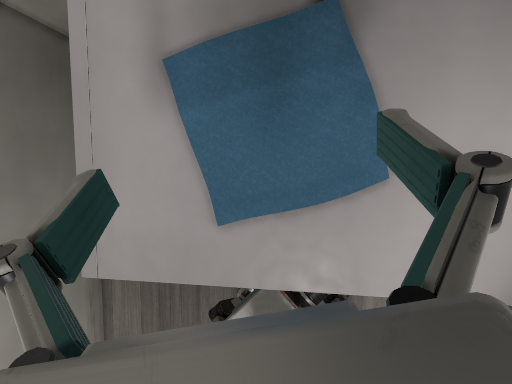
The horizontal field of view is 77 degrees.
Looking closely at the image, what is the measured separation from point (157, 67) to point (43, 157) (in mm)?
1165

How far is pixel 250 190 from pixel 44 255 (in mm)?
185

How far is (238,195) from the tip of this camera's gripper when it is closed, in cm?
12.3

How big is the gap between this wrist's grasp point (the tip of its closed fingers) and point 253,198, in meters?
0.121

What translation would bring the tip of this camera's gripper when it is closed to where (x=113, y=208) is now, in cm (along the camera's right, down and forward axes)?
(-6.8, 2.6, 0.2)

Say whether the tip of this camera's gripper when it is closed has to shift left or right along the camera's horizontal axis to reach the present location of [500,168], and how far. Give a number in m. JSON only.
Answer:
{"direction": "right", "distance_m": 0.086}

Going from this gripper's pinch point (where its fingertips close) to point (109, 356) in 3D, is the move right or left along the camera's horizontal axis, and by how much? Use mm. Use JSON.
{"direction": "left", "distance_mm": 16}

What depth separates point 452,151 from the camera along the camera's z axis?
11.7 cm

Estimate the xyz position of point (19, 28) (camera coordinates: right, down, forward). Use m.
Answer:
(-0.805, -0.557, 1.091)

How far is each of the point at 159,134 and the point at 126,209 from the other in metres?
0.080

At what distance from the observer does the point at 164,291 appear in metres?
1.552

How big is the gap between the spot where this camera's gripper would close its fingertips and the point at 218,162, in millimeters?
122

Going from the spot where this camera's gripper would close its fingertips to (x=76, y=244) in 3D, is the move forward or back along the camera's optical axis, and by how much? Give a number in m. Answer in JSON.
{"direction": "back", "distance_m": 0.033}

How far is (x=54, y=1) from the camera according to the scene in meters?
1.010

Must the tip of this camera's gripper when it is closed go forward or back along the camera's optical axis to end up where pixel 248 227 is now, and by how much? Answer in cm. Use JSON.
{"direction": "forward", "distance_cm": 12.7}

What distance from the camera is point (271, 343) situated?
50 mm

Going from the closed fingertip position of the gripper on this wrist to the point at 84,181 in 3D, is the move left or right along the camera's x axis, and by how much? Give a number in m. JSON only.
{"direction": "left", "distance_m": 0.076}

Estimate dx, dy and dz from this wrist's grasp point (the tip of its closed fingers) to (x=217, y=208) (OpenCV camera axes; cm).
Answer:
(-2.7, 3.2, 12.2)

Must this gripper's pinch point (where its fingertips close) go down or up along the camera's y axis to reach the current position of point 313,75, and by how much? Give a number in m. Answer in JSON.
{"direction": "up", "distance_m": 0.082}

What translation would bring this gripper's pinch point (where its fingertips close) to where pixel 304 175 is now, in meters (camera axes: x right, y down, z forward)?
(0.051, 0.002, 0.111)
